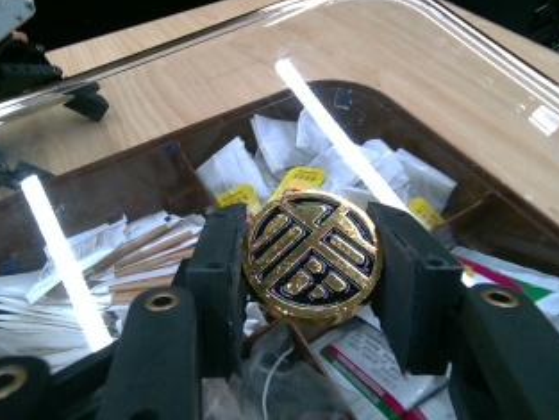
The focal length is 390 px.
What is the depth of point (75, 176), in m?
0.212
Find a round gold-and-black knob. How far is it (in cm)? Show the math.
Location: (311, 258)
Edges: (303, 321), (322, 193)
Size in pixels = √((322 - 303)² + (321 - 193)²) = 129 px
Real size ≈ 3.1 cm
Distance = focal length · real size / size in pixels = 390 · 3.1 / 129 = 9.4 cm
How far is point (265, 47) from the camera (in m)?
0.408
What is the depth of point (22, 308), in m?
0.177
